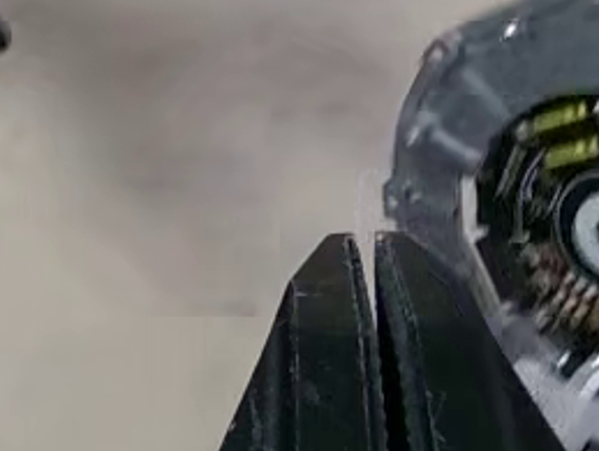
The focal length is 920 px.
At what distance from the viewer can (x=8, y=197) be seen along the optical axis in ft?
0.885

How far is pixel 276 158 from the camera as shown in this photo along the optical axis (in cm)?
26.3

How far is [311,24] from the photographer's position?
0.296 metres

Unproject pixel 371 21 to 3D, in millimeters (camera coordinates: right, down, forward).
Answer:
(23, -66, 292)

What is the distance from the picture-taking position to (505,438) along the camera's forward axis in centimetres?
7.1

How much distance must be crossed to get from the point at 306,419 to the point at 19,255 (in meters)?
0.201

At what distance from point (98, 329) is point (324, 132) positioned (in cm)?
8.5

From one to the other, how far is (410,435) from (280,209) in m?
0.181

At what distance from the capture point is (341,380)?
75 mm

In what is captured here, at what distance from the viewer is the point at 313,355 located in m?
0.078

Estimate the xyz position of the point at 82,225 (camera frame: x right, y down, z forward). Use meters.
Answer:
(-0.062, 0.000, 0.259)

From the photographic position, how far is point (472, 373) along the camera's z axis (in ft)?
0.246

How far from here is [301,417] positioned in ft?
0.234

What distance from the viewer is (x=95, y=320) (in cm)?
23.9

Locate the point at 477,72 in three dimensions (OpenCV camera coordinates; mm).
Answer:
(29, -25, 147)

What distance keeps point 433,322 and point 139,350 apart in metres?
0.161
